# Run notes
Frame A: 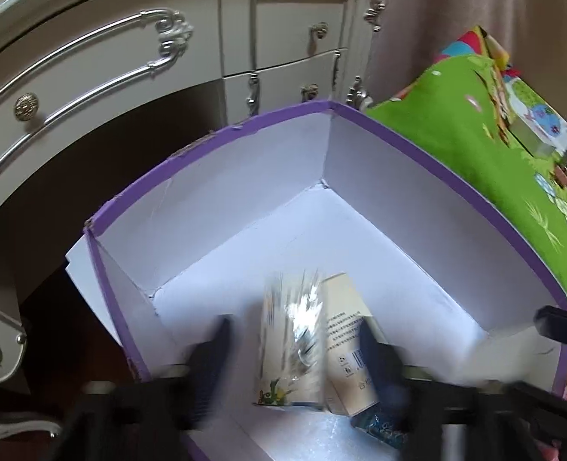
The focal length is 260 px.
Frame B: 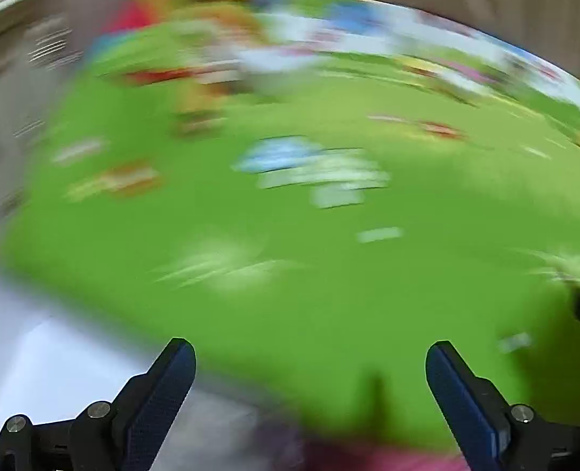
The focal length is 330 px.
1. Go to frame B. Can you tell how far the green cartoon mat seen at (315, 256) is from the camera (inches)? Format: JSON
{"answer_in": 7.7}
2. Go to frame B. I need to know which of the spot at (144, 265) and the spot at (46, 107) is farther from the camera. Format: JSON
{"answer": "spot at (46, 107)"}
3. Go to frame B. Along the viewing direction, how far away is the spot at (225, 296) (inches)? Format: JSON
{"answer_in": 7.0}
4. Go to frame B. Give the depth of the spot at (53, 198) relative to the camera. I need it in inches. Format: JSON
{"answer_in": 7.3}
